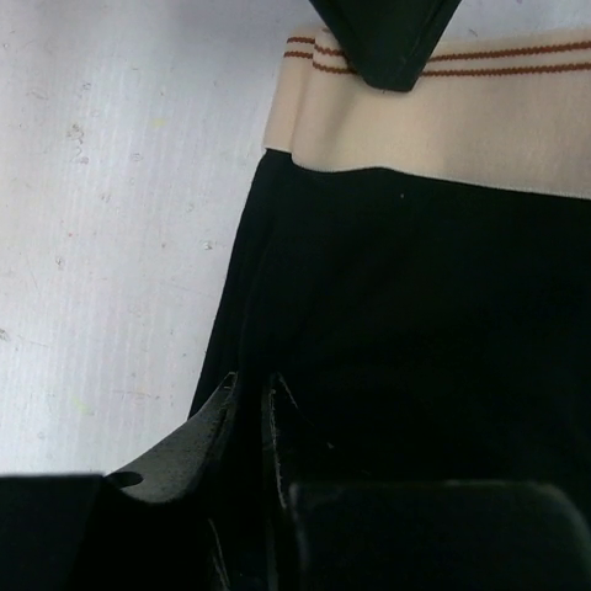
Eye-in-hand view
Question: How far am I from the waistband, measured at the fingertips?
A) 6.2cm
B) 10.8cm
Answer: B)

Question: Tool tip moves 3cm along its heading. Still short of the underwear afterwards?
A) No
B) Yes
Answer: A)

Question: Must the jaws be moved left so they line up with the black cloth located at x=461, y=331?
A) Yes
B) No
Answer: B)

